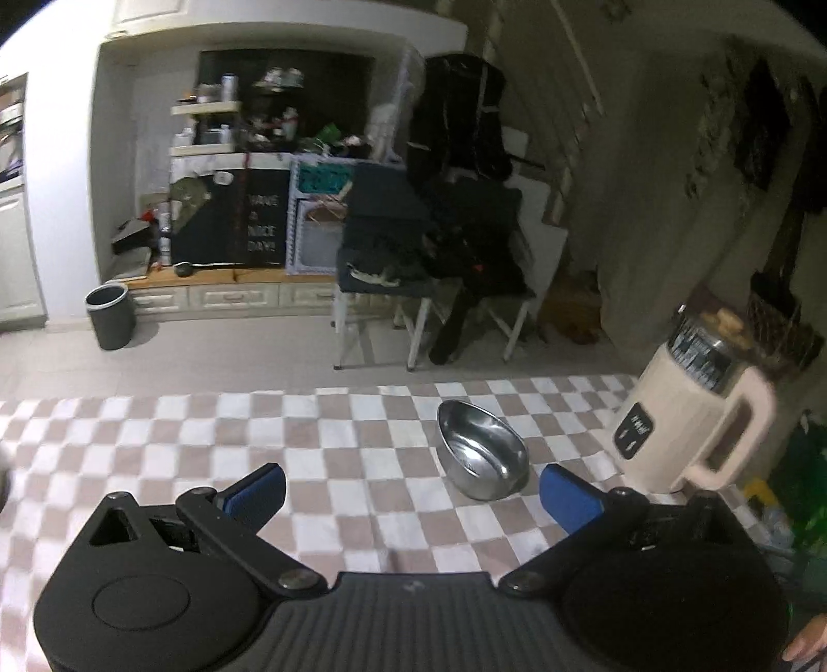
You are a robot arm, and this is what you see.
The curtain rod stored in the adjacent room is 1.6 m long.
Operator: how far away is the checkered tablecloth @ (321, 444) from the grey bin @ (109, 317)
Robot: That's roughly 169.5 cm.
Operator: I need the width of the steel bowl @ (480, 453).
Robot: 9.2 cm wide.
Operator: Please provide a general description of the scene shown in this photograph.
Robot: The photograph shows an indoor room viewed from above a table, with a black gripper in the foreground. Several items rest on the table, and behind it there are chairs holding dark belongings and an alcove filled with assorted objects. A staircase rises in the background on the right.
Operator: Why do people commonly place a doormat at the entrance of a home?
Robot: People commonly place a doormat at the entrance so that dirt and moisture can be wiped from shoes before entering.
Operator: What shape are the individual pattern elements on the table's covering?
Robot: The individual pattern elements are square.
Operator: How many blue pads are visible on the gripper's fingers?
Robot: There are two blue pads visible on the gripper's fingers.
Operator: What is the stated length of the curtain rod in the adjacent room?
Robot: 1.6 m
